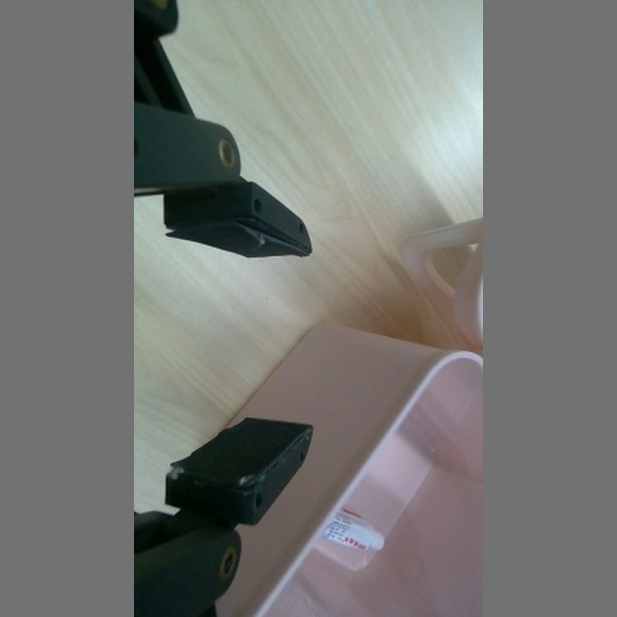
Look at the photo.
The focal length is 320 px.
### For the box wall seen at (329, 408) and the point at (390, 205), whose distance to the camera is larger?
point at (390, 205)

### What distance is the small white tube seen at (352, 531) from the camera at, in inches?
10.2

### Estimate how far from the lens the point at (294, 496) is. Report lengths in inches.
5.2

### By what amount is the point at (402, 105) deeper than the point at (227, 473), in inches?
7.2

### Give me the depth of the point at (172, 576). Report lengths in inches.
2.1

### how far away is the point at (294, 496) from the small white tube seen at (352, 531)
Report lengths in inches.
6.8

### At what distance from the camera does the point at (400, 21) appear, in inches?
9.7

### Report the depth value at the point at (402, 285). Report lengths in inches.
10.9

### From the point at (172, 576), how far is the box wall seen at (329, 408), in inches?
4.4

